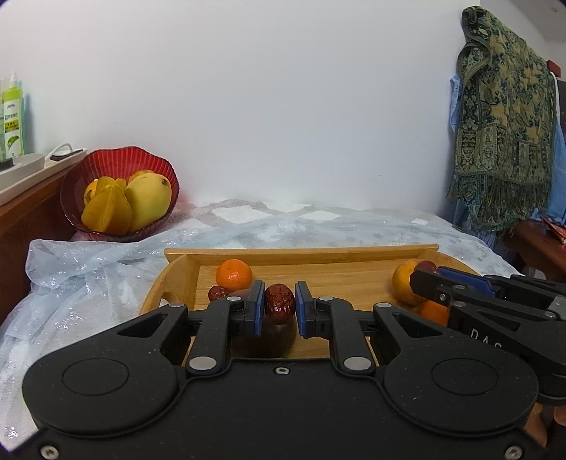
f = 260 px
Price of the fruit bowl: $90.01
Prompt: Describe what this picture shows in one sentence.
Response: A black gripper reaches over a wooden tray with round fruit in it, on a table with a clear cover, with a bowl of yellow fruit behind it and a patterned cloth hanging at the right.

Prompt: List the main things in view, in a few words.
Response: Gripper, wooden tray, fruit, bowl, plastic-covered table, hanging cloth, bottle

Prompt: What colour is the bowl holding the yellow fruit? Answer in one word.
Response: Red

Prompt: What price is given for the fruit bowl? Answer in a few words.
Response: $90.01

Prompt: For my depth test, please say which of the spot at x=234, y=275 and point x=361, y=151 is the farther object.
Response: Point x=361, y=151

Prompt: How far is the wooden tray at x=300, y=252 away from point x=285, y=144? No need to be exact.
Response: 317 mm

